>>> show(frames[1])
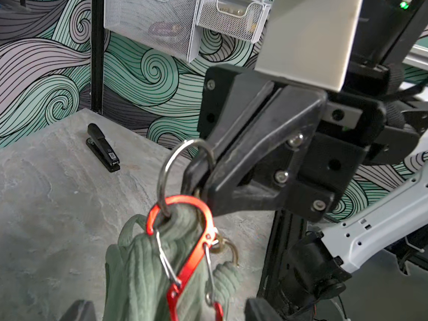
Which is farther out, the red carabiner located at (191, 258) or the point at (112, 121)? the point at (112, 121)
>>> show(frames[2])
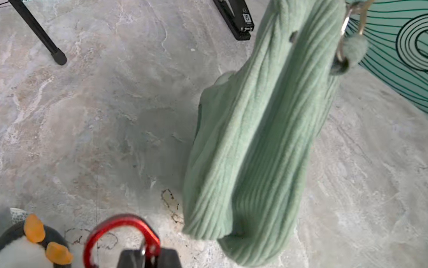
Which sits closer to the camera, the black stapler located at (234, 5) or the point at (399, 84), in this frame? the black stapler located at (234, 5)
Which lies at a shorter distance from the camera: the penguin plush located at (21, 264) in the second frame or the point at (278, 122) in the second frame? the point at (278, 122) in the second frame
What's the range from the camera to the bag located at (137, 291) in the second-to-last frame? 3.6 inches
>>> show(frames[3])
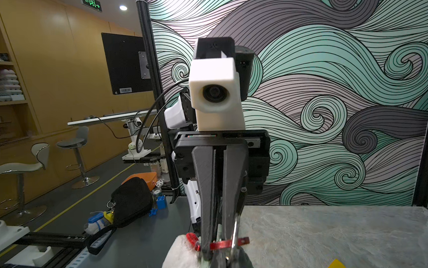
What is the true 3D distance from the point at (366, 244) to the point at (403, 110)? 18.0 inches
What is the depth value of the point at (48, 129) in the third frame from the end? 27.2 inches
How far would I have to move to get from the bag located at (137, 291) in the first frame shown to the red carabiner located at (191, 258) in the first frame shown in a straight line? 0.9 inches
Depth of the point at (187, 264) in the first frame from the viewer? 4.0 inches
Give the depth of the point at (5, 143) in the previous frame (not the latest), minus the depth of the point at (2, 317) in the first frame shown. -1.7 inches
